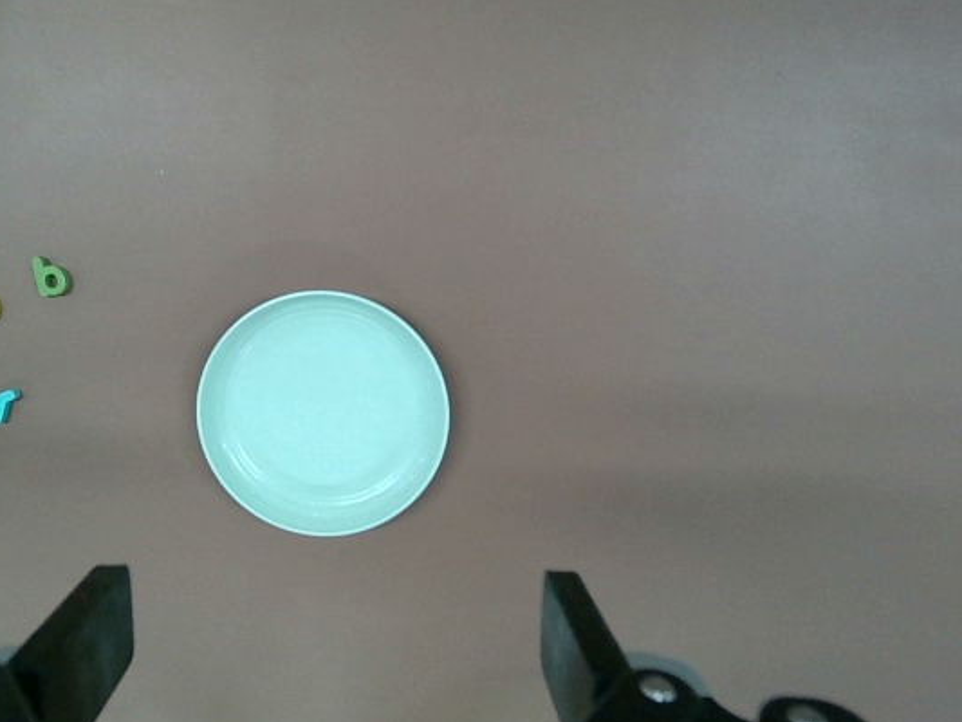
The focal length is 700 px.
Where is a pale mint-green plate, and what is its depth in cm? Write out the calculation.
Location: (322, 401)
Edge pixels: (197, 413), (448, 413)
Span in pixels = 448 - 197 = 251 px
Physical span ~ 19.9 cm
Depth = focal length * physical span / span in pixels = 700 * 19.9 / 251 = 55.5 cm
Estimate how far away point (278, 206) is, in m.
0.55
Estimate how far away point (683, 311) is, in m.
0.55
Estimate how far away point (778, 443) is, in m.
0.56
